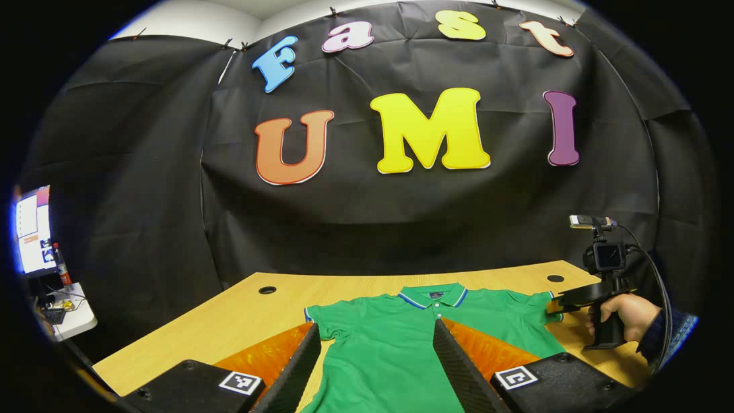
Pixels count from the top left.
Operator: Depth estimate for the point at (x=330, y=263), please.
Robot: Close to 67.7 cm.
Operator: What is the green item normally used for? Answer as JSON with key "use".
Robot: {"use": "wearing on the upper body"}
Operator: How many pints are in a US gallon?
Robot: Eight pints
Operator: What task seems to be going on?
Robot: Folding a shirt with grippers
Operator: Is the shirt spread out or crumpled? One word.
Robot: Spread
